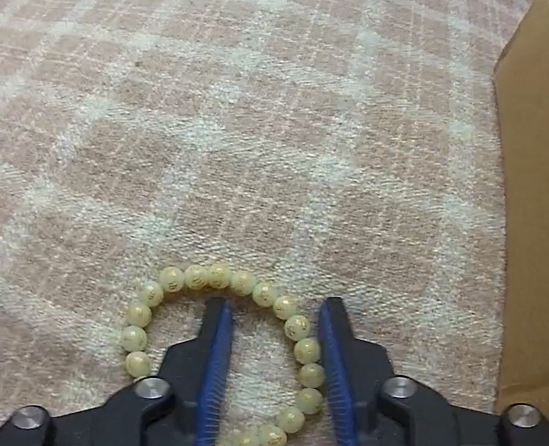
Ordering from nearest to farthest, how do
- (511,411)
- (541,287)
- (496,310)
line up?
(511,411)
(541,287)
(496,310)

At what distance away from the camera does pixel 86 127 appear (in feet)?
0.467

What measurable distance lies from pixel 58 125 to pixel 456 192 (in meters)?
0.153

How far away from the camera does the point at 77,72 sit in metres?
0.153

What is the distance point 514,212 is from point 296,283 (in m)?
0.083

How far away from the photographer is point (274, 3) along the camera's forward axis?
178 millimetres

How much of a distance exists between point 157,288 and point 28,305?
0.044 m

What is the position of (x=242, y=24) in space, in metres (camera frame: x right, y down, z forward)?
(-0.014, -0.089, 0.170)

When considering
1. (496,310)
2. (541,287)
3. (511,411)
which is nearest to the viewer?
(511,411)

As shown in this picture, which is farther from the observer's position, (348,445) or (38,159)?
(38,159)

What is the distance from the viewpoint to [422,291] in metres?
0.126

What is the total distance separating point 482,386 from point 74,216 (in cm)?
14.5

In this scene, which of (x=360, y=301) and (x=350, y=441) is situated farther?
(x=360, y=301)

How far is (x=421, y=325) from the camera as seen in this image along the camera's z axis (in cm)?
12.1

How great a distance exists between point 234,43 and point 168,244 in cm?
9.3

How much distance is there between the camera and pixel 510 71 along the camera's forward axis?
0.476 feet

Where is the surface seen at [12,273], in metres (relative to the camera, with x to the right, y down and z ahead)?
(-0.087, 0.018, 0.117)

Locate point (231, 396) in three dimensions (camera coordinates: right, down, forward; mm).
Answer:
(-12, 49, 109)

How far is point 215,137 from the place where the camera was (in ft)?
0.473

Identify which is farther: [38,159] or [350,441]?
[38,159]

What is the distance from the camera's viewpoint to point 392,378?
3.26 inches

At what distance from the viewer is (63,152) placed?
13.7 centimetres

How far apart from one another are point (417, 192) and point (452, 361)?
0.060 m
